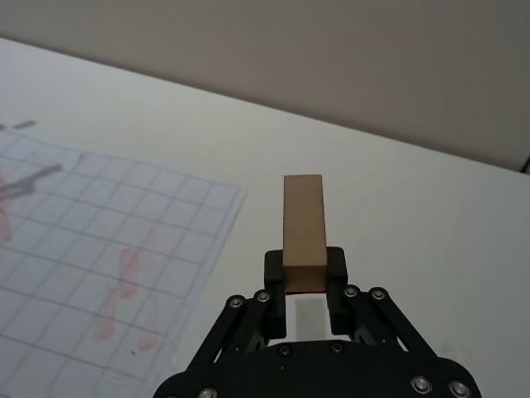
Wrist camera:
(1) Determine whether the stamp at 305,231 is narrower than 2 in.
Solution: Yes.
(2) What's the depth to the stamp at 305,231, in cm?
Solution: Approximately 16.2 cm.
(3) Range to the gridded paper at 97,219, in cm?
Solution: Approximately 31.8 cm.
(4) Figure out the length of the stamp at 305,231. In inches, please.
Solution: Approximately 2.0 in.
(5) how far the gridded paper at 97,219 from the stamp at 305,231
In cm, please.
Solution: Approximately 22.9 cm.
